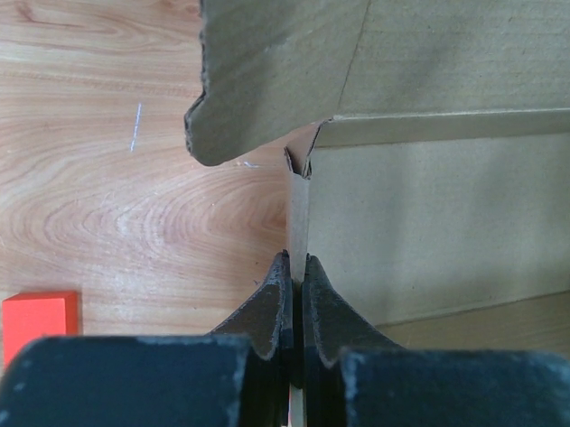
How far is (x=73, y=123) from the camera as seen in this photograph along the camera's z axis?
18.0 cm

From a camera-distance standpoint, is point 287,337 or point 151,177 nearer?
point 287,337

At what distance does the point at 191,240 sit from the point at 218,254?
1.4 cm

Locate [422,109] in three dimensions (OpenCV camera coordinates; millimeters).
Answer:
(47, -35, 131)

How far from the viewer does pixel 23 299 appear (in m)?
0.169

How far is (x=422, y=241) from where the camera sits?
0.188m

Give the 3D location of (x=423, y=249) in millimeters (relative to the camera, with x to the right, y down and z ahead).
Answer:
(68, 18, 189)

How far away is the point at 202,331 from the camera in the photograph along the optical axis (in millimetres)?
191

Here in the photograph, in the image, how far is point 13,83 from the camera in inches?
6.92

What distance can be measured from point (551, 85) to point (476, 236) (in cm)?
8.3

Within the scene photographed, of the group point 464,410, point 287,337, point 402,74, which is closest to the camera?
point 464,410

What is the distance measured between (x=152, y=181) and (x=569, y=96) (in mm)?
178

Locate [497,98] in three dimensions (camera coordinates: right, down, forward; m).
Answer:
(0.075, -0.041, 0.134)

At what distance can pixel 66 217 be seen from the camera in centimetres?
18.0

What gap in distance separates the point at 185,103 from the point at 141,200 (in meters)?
0.050

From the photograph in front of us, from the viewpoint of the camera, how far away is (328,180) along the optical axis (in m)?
0.172

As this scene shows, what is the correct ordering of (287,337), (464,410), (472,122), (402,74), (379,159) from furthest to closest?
(379,159) → (472,122) → (402,74) → (287,337) → (464,410)

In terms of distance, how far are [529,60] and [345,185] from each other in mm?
82

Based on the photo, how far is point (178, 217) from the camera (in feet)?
0.617

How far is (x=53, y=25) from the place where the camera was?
0.584 feet

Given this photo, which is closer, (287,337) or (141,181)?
(287,337)

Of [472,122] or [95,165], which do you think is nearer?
[472,122]

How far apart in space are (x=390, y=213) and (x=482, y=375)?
154mm
